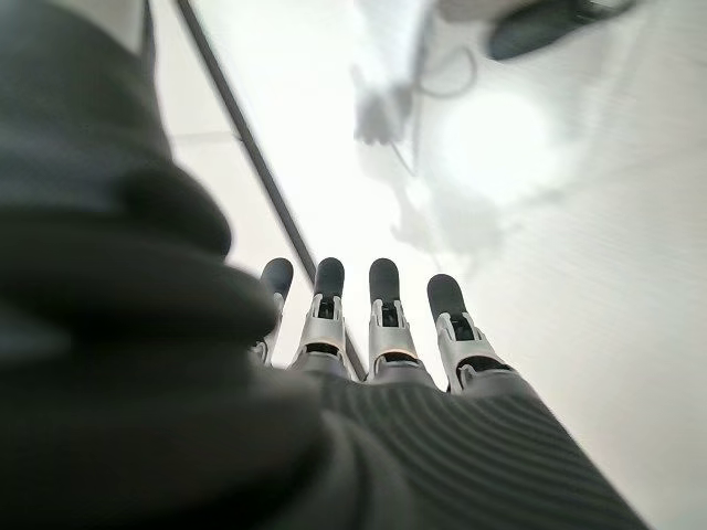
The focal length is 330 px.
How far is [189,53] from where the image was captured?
0.499 metres

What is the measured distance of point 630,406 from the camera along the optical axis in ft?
1.672

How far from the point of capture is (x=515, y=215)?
20.82 inches

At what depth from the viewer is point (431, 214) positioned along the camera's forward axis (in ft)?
1.884

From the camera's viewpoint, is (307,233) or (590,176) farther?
(307,233)

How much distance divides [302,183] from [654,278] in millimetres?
567

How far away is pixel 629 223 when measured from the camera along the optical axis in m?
0.461

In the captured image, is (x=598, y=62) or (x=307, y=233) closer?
(x=598, y=62)

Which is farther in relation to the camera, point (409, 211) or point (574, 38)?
point (409, 211)

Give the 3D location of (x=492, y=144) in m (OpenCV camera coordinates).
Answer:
(0.255, -0.191, 0.504)

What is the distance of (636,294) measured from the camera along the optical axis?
1.574 feet

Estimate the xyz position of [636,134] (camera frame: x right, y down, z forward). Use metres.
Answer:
(0.409, -0.177, 0.424)

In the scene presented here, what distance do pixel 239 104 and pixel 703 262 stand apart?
744mm

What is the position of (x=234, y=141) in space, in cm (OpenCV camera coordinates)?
(-15.1, -20.8, 53.8)

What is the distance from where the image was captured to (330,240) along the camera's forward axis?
0.641 m

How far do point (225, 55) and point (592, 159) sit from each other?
0.605 meters

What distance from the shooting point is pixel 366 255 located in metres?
0.634

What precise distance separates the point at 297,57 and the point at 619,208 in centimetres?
54.0

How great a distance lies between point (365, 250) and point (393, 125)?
22.3 cm

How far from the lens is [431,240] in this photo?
589mm

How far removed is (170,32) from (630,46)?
61.4cm
